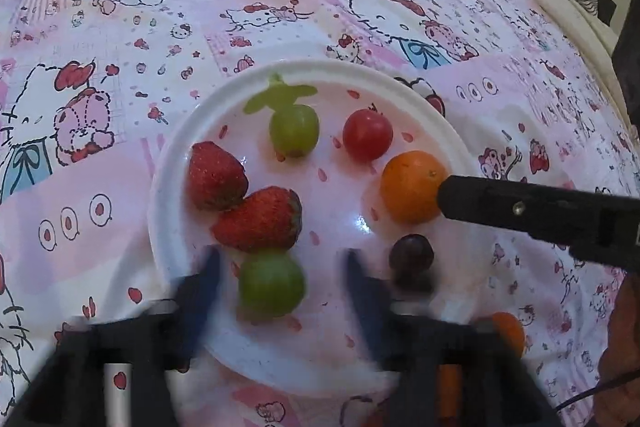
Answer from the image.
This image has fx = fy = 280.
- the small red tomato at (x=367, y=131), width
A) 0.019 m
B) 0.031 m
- B
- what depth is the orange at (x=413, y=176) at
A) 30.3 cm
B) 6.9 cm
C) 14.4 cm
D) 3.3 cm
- C
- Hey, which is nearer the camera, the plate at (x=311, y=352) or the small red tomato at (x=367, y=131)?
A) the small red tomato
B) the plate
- B
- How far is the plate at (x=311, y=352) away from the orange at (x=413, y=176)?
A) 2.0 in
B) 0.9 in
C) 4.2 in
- C
